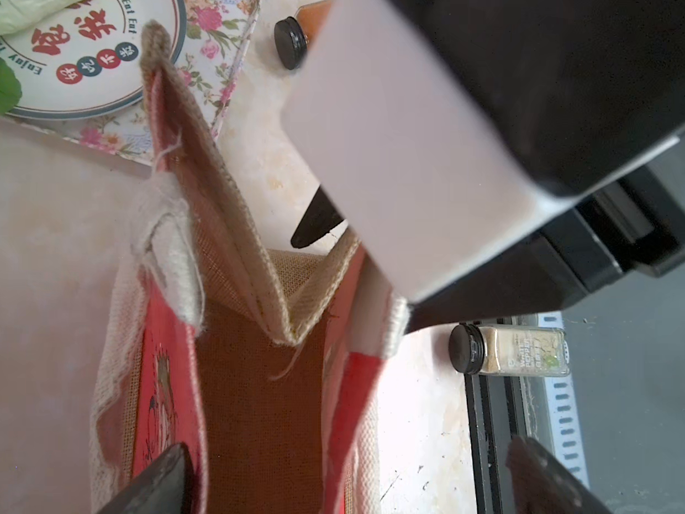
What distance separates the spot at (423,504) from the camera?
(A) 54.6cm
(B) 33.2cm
B
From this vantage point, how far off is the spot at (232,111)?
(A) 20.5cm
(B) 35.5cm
B
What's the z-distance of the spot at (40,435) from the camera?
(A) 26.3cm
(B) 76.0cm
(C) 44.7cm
A
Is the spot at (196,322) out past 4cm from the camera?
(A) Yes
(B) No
A
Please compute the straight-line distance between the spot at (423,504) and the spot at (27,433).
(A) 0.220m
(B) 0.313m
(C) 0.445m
B
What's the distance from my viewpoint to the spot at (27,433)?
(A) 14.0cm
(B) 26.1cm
B
